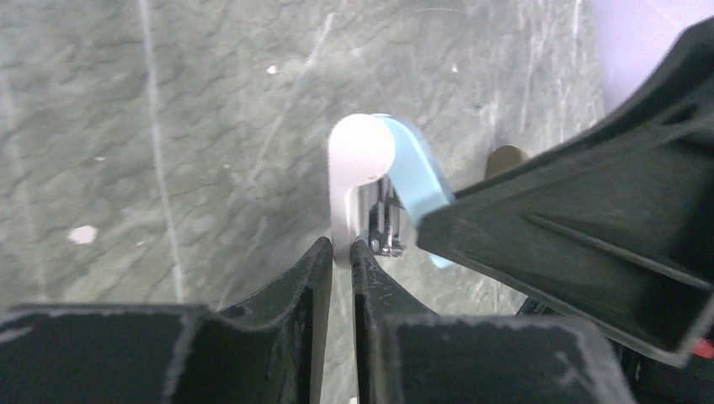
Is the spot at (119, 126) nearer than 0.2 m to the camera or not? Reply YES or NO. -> YES
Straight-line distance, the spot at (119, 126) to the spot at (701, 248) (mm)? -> 186
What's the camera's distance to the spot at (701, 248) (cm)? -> 9.9
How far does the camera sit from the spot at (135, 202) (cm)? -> 13.2
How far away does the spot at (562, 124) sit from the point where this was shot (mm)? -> 351
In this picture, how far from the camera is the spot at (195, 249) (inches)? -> 5.8
